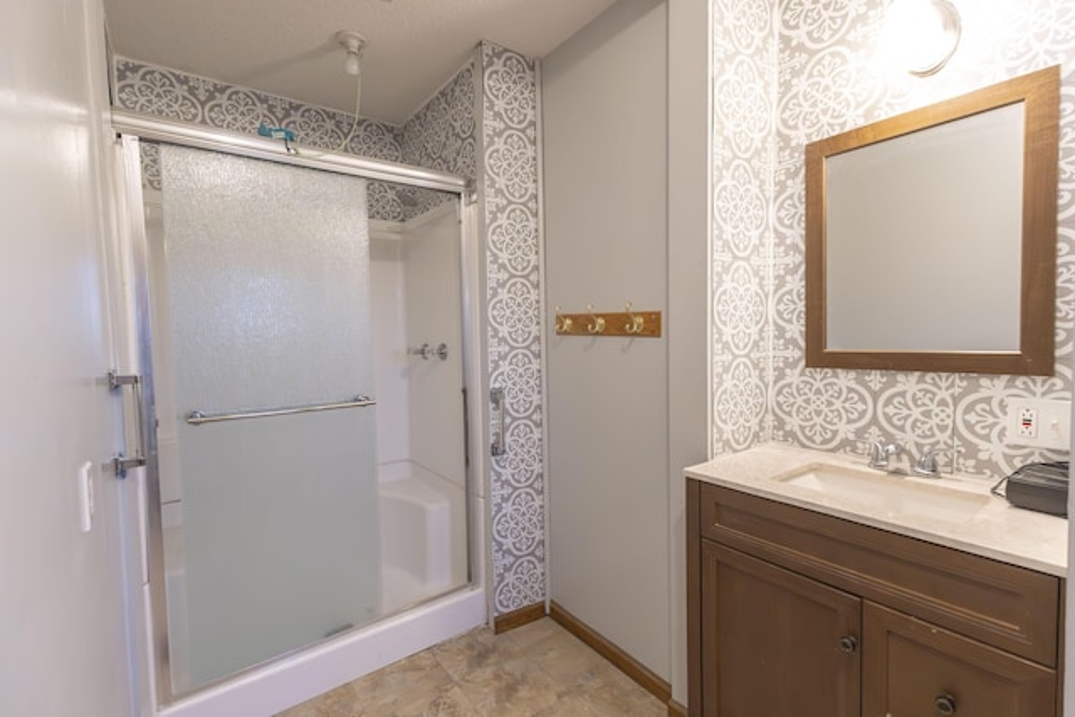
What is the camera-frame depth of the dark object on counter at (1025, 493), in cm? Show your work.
Edge pixels: (991, 490), (1068, 490)
Actual size across the line of sight ≈ 16.3 cm
Size in pixels = 1068 - 991 = 77 px
Focal length ≈ 490 px
Depth = focal length * actual size / size in pixels = 490 * 16.3 / 77 = 103.7 cm
